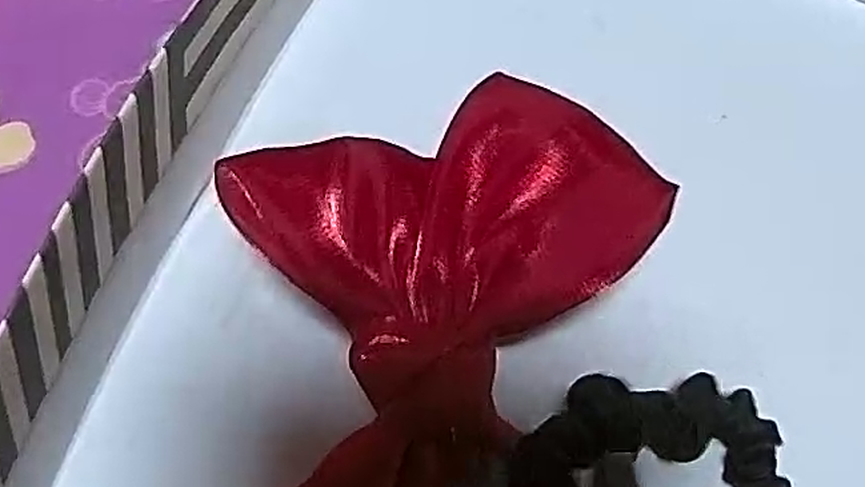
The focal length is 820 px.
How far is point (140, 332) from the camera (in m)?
0.151
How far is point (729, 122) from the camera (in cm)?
19.8
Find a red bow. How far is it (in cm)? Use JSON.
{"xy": [451, 252], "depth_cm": 14.6}
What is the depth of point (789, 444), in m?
0.163
